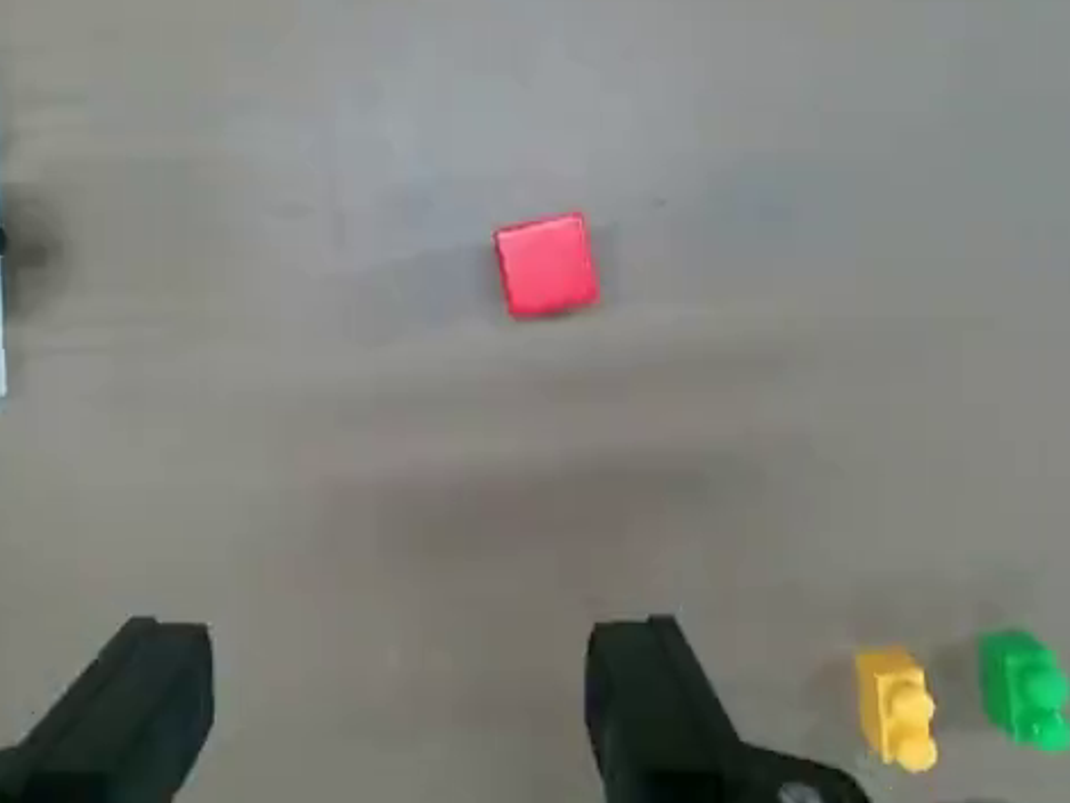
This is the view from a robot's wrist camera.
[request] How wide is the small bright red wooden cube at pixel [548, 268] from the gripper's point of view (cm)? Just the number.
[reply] 4.9
